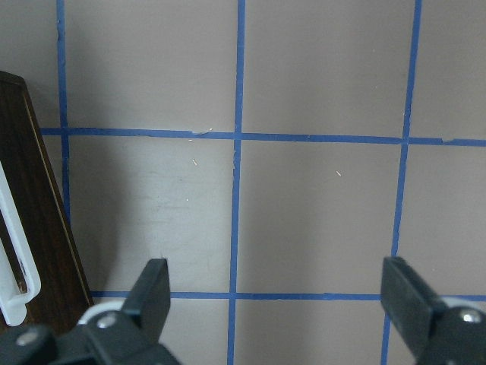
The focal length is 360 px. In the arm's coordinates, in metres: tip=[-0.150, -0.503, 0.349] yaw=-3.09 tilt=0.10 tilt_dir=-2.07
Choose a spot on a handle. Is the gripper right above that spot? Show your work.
Handle: at (12, 300)
Where the gripper would land: (249, 179)
Offset right in the image ~ -0.232 m
Offset up in the image ~ -0.093 m
Image right, in the arm's axes = (cos(yaw), sin(yaw)) = (cos(-3.09), sin(-3.09)) = (-0.999, -0.052)
Image up, in the arm's axes = (-sin(yaw), cos(yaw)) = (0.052, -0.999)
Move = offset right * image right + offset up * image up = -0.232 * (-0.999, -0.052) + (-0.093) * (0.052, -0.999) = (0.227, 0.105) m
Goal = tip + move = (-0.150, -0.503) + (0.227, 0.105) = (0.077, -0.398) m
Distance to move = sqrt(0.227**2 + 0.105**2) = 0.250 m
Lined up (within 0.02 m)? 0.250 >= 0.02, so no
